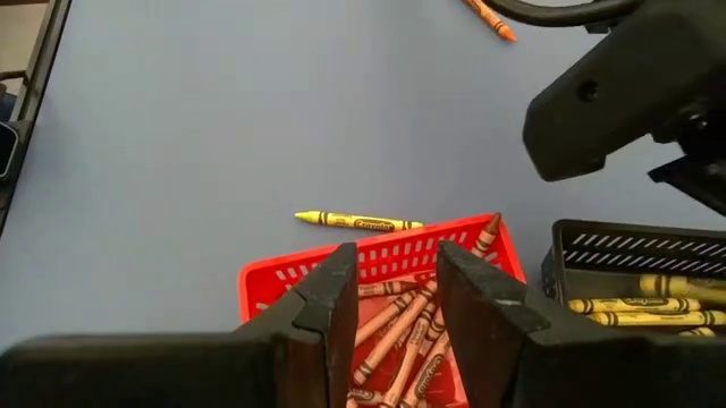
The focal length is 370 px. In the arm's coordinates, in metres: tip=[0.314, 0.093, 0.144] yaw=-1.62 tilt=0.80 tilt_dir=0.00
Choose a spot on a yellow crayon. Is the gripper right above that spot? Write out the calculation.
Yellow crayon: pixel (319, 217)
Going straight down, the gripper lands at: (389, 325)
Error right in the image ≈ -0.049 m
Error up in the image ≈ 0.075 m
Image right, in the arm's axes = (cos(yaw), sin(yaw)) = (cos(-1.62), sin(-1.62)) = (-0.049, -0.999)
Image up, in the arm's axes = (-sin(yaw), cos(yaw)) = (0.999, -0.049)
Move = error right · image right + error up · image up = -0.049 · (-0.049, -0.999) + 0.075 · (0.999, -0.049) = (0.077, 0.045) m
Goal = tip + move = (0.314, 0.093) + (0.077, 0.045) = (0.391, 0.138) m
Length of the move = √(0.077² + 0.045²) = 0.089 m
Lined up (within 0.02 m)? 0.089 ≥ 0.02, so no
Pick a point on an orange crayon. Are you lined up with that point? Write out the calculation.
Orange crayon: pixel (424, 298)
Going straight down, the gripper lands at: (389, 325)
Error right in the image ≈ 0.023 m
Error up in the image ≈ 0.015 m
Image right, in the arm's axes = (cos(yaw), sin(yaw)) = (cos(-1.62), sin(-1.62)) = (-0.049, -0.999)
Image up, in the arm's axes = (-sin(yaw), cos(yaw)) = (0.999, -0.049)
Move = error right · image right + error up · image up = 0.023 · (-0.049, -0.999) + 0.015 · (0.999, -0.049) = (0.014, -0.024) m
Goal = tip + move = (0.314, 0.093) + (0.014, -0.024) = (0.328, 0.069) m
Length of the move = √(0.014² + (-0.024)²) = 0.028 m
Lined up (within 0.02 m)? 0.028 ≥ 0.02, so no
